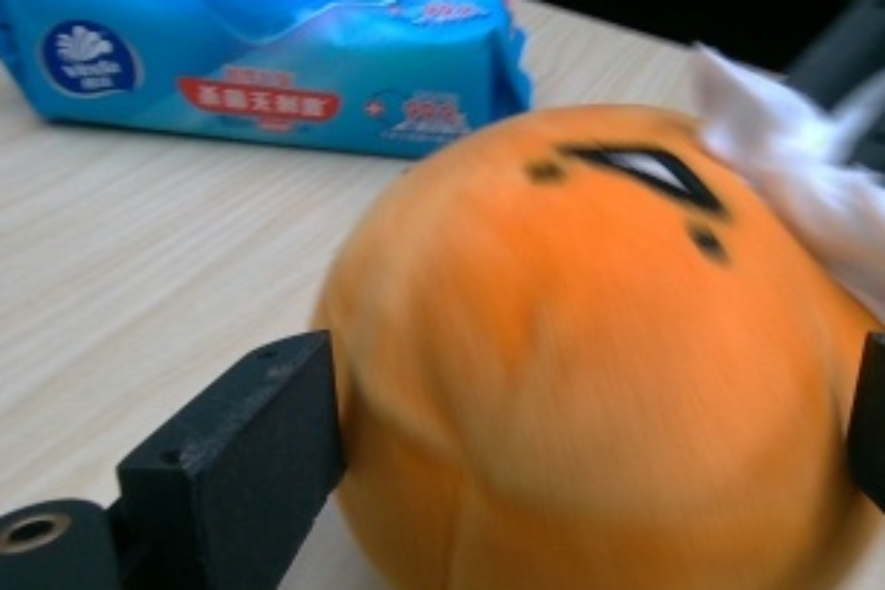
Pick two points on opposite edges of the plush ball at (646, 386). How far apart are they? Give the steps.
Physical size ~ 7.6 cm
Endpoints: (339, 386), (851, 386)
Apparent size = 851 - 339 = 512 px
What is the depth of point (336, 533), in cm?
15.5
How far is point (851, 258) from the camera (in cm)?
10.8
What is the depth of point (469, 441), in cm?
8.0
